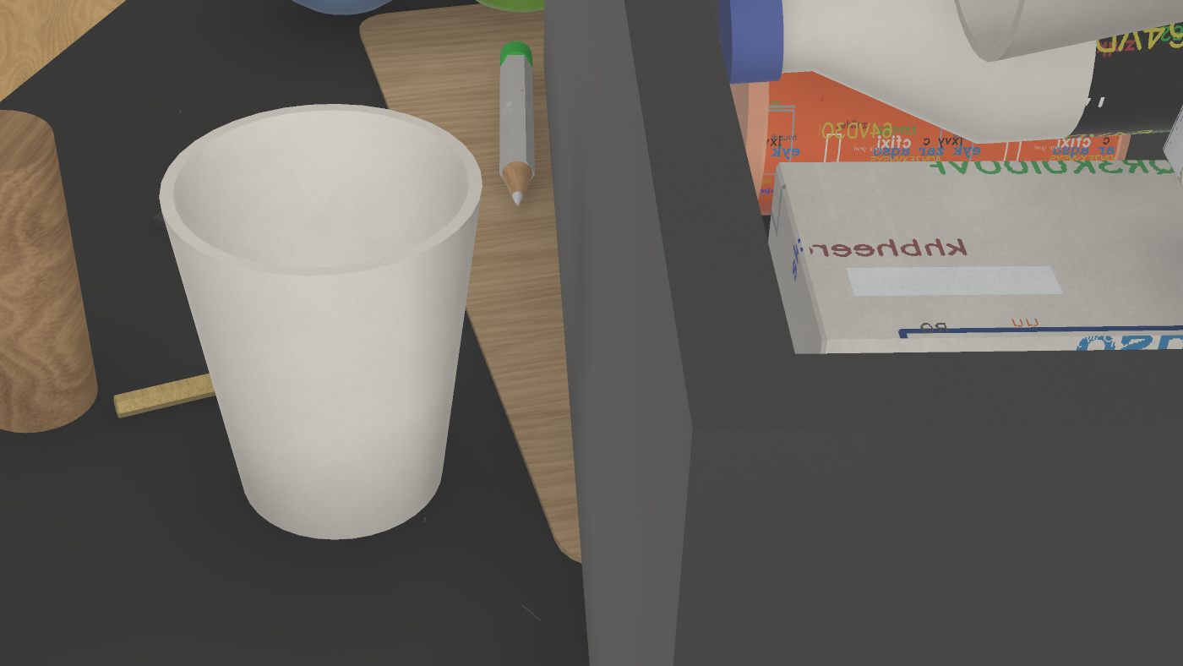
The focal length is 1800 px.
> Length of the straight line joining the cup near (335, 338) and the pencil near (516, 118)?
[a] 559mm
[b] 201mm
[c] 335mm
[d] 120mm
b
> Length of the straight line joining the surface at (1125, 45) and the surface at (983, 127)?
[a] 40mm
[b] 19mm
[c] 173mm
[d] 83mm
a
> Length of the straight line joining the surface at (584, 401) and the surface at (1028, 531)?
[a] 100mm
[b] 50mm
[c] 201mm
c
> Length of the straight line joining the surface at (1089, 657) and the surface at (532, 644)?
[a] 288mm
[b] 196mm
b
